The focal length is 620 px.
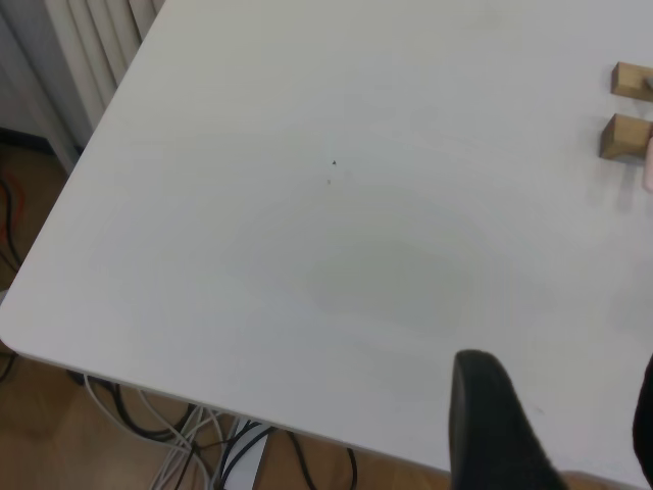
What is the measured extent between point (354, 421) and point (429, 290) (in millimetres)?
120

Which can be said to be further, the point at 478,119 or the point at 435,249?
the point at 478,119

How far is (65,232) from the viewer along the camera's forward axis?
519 mm

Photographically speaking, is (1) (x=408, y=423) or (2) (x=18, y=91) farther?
(2) (x=18, y=91)

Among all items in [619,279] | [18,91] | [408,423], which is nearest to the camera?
[408,423]

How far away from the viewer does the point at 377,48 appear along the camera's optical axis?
2.026 ft

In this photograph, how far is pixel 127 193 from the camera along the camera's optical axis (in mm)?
537

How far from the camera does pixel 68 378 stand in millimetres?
1399

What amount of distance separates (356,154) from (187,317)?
8.14 inches

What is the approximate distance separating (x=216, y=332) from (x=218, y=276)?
4.8 centimetres

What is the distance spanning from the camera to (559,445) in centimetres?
44.6

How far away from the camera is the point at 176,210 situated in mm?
530

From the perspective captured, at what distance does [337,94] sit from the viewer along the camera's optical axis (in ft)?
1.94

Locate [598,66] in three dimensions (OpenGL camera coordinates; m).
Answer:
(0.256, 0.180, -0.611)

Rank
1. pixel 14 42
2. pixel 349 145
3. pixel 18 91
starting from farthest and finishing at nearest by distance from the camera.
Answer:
pixel 18 91
pixel 14 42
pixel 349 145

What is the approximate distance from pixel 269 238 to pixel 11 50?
2.981 feet

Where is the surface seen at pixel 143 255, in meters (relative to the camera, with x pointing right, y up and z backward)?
(-0.155, -0.003, -0.510)

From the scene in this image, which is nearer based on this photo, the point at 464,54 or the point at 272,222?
the point at 272,222

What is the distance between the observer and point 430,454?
1.451ft

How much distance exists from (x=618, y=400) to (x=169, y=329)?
339mm

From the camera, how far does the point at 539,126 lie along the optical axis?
22.73 inches

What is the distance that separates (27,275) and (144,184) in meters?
0.12

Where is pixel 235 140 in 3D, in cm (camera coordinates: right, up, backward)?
(-8.9, 10.1, -56.5)
